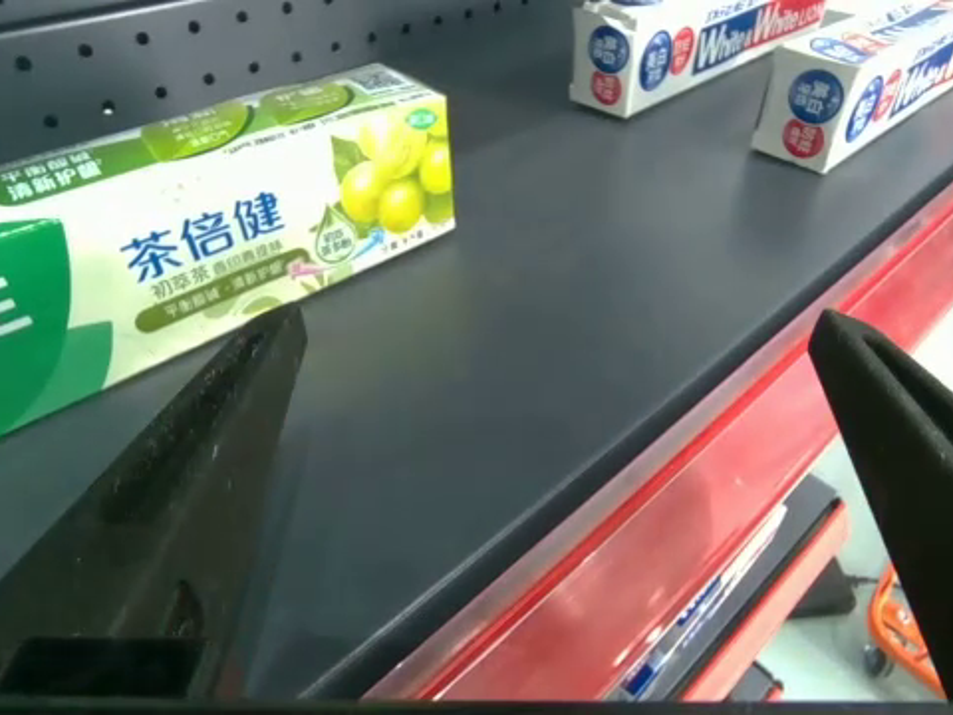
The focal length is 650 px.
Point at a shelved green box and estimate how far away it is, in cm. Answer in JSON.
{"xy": [149, 279], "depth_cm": 19.2}
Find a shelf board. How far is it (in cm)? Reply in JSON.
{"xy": [529, 358], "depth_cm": 19.7}
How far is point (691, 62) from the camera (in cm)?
33.1
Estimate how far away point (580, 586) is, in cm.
14.4
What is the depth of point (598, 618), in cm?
15.0
